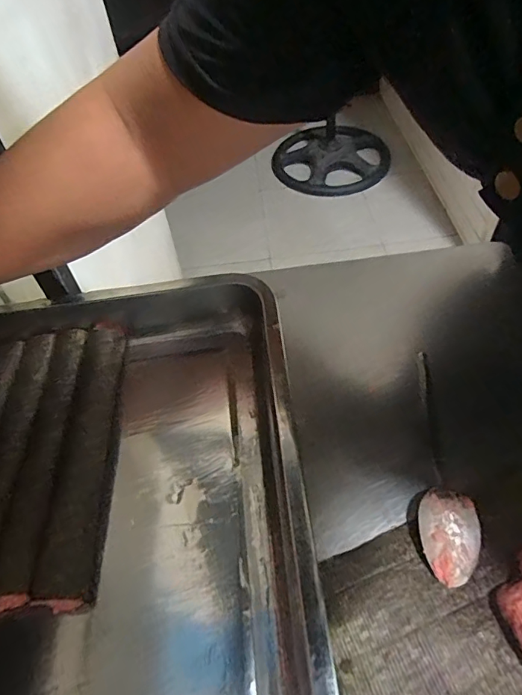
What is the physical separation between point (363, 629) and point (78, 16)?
95.0 cm

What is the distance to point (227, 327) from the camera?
16.80 inches

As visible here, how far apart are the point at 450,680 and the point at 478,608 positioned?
0.042 metres

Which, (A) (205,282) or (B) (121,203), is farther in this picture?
(A) (205,282)

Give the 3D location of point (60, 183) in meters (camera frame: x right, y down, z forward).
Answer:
(-0.133, -0.110, 0.297)

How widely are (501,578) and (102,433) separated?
0.286 m

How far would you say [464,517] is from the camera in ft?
1.063

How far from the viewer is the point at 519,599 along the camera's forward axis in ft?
0.961

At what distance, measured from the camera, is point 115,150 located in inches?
11.70

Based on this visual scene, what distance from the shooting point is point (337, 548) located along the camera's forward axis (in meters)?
0.333

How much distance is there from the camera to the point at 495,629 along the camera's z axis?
0.301 meters

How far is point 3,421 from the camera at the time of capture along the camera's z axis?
0.380 m

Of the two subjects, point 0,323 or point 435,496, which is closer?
point 435,496

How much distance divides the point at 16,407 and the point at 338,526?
0.866 ft

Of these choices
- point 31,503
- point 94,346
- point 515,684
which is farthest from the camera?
point 94,346

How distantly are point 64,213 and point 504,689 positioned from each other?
0.385 m

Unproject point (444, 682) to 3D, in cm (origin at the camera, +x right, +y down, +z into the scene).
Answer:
(10.1, 18.1, 28.8)

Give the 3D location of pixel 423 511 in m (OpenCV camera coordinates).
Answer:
(0.106, 0.105, 0.329)

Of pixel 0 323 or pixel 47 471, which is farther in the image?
pixel 0 323

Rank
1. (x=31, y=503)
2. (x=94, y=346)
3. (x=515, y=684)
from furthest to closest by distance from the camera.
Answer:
1. (x=94, y=346)
2. (x=31, y=503)
3. (x=515, y=684)

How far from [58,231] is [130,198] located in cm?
5.6

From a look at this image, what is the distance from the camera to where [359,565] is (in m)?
0.323

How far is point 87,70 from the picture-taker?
0.781 m
